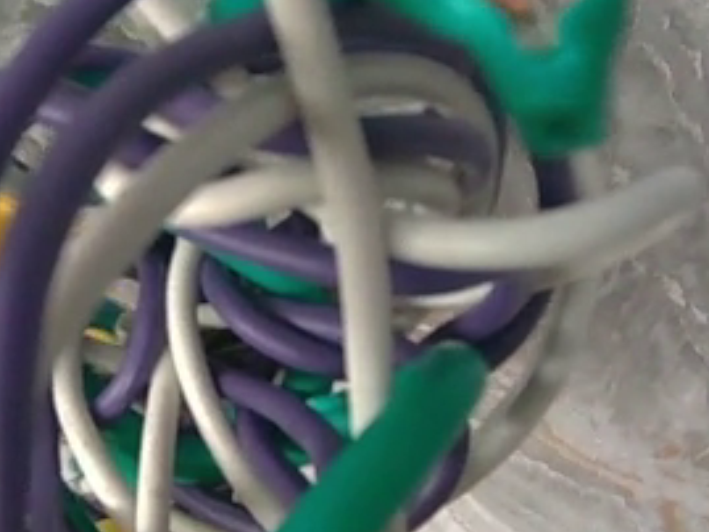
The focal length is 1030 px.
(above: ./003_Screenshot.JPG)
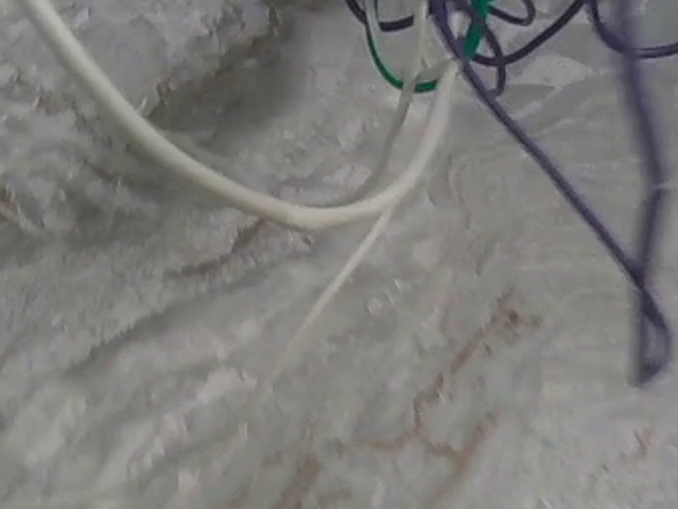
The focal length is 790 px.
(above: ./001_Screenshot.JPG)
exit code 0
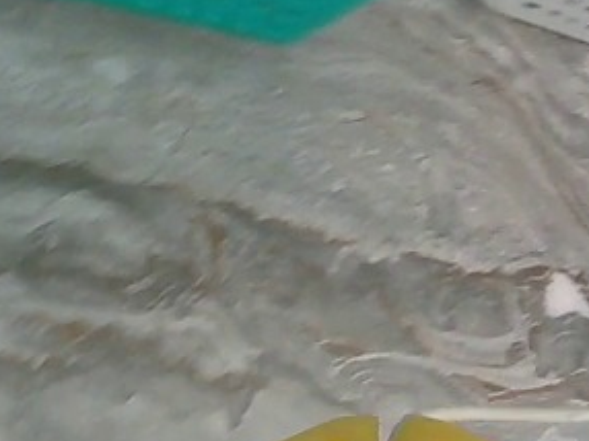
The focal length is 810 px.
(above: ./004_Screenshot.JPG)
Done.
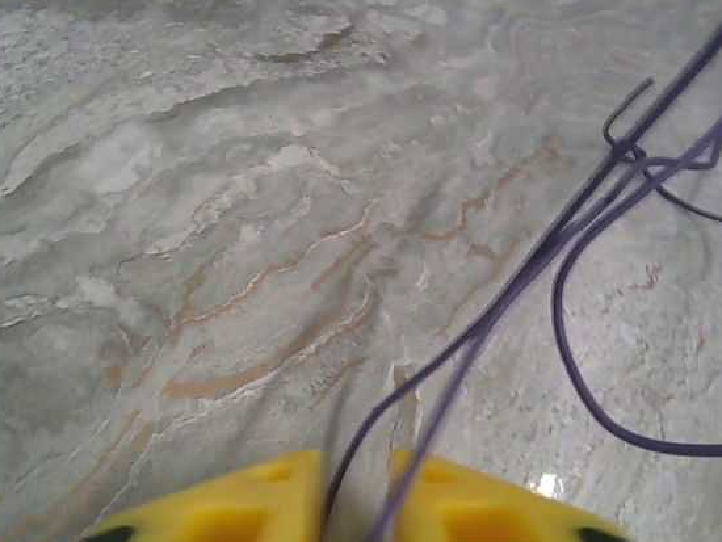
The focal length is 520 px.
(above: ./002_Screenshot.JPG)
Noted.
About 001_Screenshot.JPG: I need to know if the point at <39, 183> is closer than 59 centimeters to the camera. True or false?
true
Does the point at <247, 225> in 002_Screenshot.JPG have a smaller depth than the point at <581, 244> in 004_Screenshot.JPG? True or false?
true
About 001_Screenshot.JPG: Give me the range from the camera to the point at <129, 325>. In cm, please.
20.5 centimeters
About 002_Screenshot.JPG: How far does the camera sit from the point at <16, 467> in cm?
8.9 centimeters
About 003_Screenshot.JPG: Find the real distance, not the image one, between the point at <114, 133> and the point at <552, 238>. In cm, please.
3.0 centimeters
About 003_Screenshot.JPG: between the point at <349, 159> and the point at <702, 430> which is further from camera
the point at <702, 430>
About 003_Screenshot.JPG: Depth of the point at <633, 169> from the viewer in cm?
27.1 centimeters
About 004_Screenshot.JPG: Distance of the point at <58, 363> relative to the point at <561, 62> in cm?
24.0 centimeters
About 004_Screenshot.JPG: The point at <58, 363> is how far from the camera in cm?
22.4 centimeters
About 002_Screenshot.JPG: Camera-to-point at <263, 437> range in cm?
10.2 centimeters
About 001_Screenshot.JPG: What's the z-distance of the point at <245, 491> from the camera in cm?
17.7 centimeters
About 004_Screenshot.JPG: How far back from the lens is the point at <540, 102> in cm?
32.9 centimeters
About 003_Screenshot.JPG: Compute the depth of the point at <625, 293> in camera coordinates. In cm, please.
26.1 centimeters
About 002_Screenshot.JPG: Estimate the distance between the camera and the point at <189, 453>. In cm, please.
9.7 centimeters
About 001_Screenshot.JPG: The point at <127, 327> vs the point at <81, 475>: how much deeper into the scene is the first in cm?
3.1 centimeters
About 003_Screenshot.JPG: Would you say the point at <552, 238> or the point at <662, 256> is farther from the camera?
the point at <662, 256>
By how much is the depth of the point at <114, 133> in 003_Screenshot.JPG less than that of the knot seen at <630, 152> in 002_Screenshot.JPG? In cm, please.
12.0 centimeters
